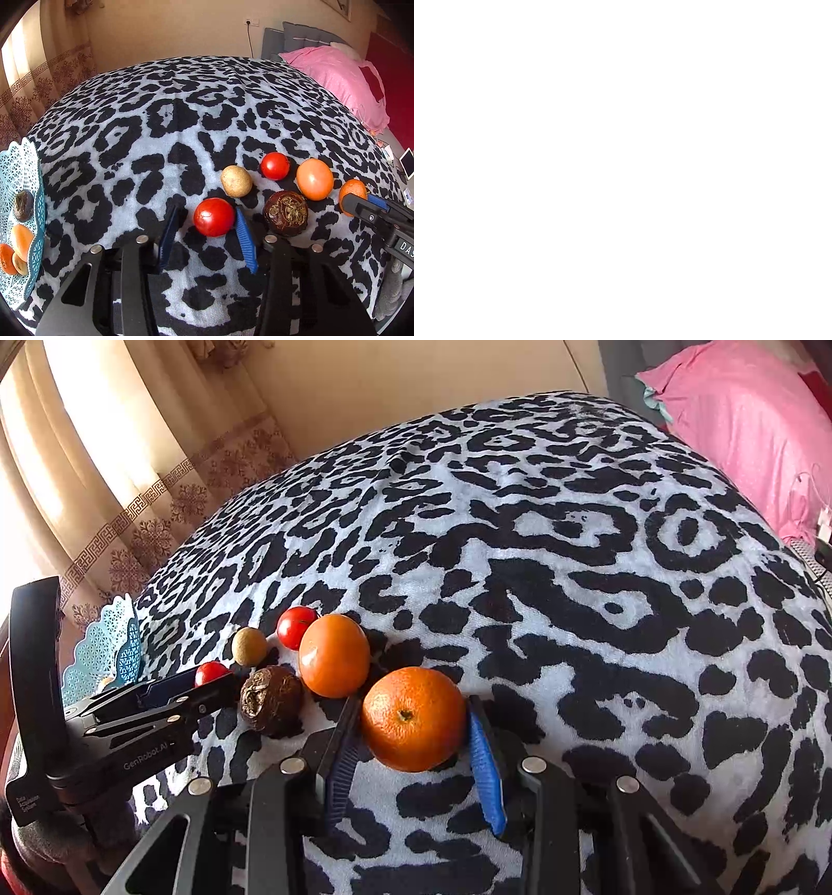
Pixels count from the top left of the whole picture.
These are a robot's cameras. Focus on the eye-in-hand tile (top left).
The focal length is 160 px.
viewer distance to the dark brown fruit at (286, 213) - 108 mm
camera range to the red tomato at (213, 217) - 105 mm
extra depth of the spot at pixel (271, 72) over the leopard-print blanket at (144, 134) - 153 mm
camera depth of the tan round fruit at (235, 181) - 125 mm
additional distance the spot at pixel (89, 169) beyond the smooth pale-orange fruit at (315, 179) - 28 mm
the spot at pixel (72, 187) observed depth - 131 mm
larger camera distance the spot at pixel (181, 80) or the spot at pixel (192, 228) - The spot at pixel (181, 80)
